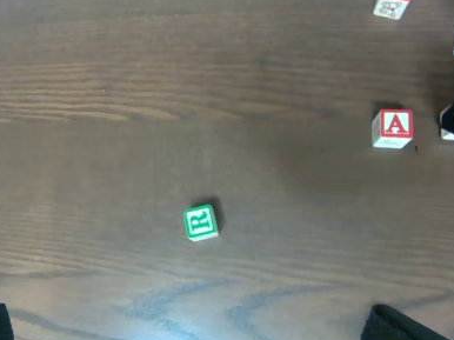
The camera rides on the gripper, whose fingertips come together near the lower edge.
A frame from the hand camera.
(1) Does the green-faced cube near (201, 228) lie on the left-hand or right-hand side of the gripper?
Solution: right
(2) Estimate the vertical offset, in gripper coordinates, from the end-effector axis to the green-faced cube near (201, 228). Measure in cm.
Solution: 13.4 down
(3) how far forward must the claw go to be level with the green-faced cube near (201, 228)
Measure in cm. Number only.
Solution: 25.8
